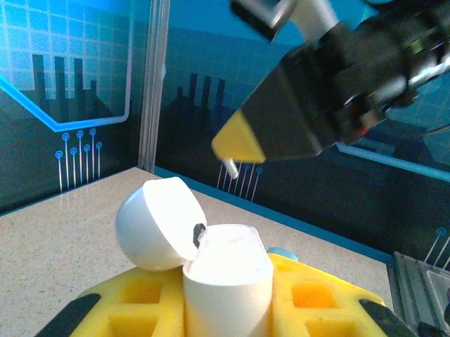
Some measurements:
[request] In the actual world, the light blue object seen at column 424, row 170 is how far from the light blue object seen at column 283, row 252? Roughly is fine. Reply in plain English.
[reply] Looks like 35 centimetres.
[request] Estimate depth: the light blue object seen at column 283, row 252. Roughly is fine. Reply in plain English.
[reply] Approximately 52 centimetres.
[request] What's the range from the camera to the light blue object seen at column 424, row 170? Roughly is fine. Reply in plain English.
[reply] Roughly 57 centimetres from the viewpoint.
